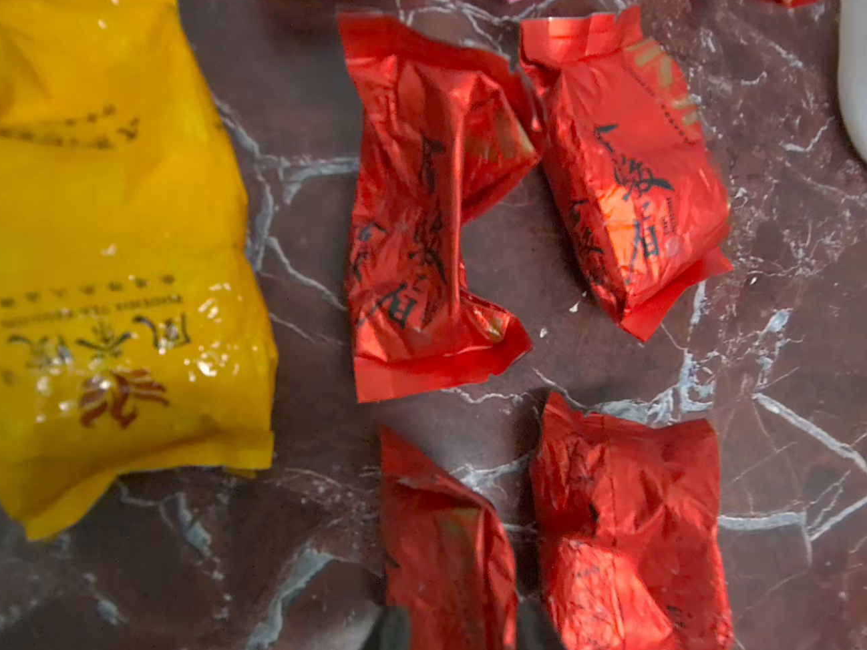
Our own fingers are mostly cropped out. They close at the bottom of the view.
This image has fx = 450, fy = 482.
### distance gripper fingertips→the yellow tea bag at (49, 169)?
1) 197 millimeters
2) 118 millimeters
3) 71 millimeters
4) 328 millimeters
2) 118 millimeters

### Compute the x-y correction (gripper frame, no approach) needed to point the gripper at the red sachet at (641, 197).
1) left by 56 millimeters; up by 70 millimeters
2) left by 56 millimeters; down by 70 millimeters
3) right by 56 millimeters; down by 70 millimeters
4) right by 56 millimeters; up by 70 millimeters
4) right by 56 millimeters; up by 70 millimeters

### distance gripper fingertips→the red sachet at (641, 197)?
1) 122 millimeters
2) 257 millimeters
1) 122 millimeters

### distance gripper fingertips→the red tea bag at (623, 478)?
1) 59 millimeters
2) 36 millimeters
1) 59 millimeters

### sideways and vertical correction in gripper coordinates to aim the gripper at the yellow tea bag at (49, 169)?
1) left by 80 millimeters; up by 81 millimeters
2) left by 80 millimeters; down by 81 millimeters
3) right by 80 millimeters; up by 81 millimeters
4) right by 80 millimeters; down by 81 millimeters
1) left by 80 millimeters; up by 81 millimeters

